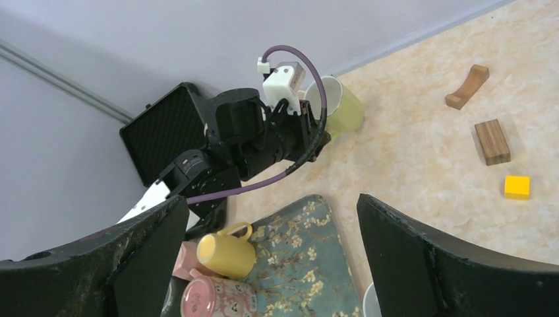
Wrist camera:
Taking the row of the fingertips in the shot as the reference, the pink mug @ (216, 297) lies below it.
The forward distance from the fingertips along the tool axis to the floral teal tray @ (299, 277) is 9.4 centimeters.
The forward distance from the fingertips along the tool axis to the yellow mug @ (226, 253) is 13.8 centimeters.
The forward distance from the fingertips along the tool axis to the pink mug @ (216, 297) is 5.3 centimeters.
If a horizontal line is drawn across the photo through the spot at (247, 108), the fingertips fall below it.
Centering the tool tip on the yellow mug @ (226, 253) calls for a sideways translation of 9.9 centimeters left.
